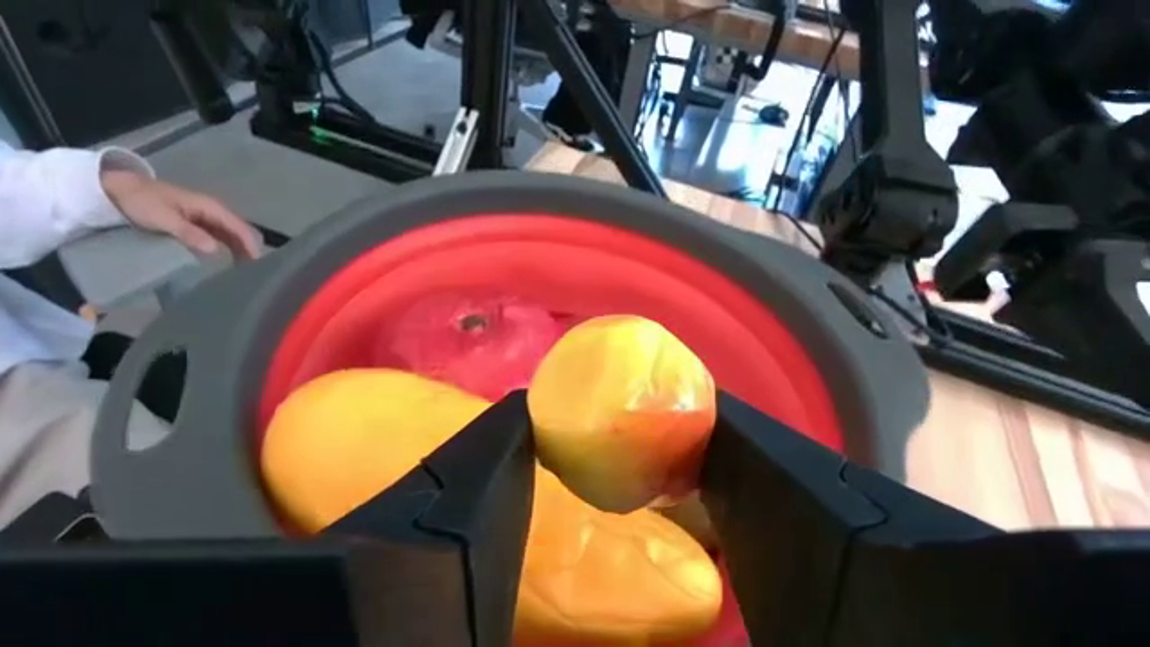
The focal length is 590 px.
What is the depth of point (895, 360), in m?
0.196
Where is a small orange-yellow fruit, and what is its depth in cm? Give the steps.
Location: (620, 394)
Endpoints: (593, 503), (646, 320)
Span in pixels = sqrt((646 - 593)^2 + (503 - 320)^2) = 191 px
True span ≈ 3.1 cm
Distance from the camera = focal length * true span / span in pixels = 590 * 3.1 / 191 = 9.6 cm
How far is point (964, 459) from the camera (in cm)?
45.4
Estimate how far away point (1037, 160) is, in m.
0.296
